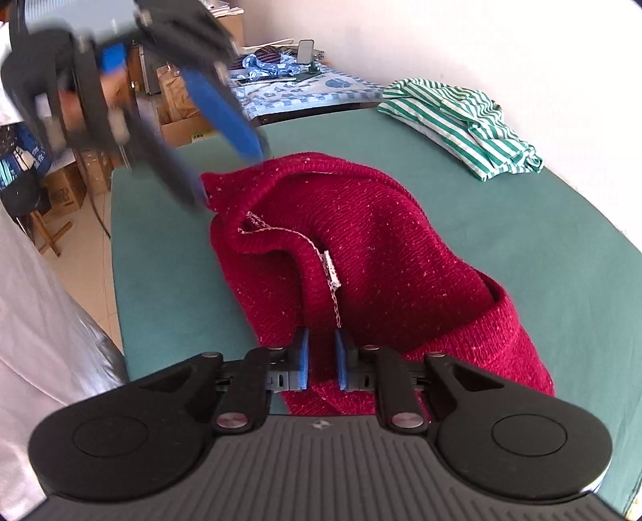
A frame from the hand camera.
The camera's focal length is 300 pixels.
Prompt: Depth of the point at x=254, y=58 from the viewer (millimetres)?
Response: 791

Prompt: Is the distance from the camera to the point at x=133, y=342 smaller than the distance from the camera to the point at x=198, y=279?
Response: Yes.

Prompt: Tell me how much more distant the point at x=101, y=186 is than the point at x=414, y=76. Use millimetres.
Response: 744

Prompt: How far is the point at x=530, y=452 from where the picture was taken (millimetres)?
Response: 41

Prompt: Is the separation between the point at x=548, y=143 and the camera under 300 mm?
Response: No.

Prompt: Estimate how far the point at x=198, y=279 lies from the point at x=548, y=143 in the physical scene. Use millimetres.
Response: 692

Prompt: distance from the point at x=101, y=186 to the point at x=133, y=342 (millimetres)?
Response: 1825

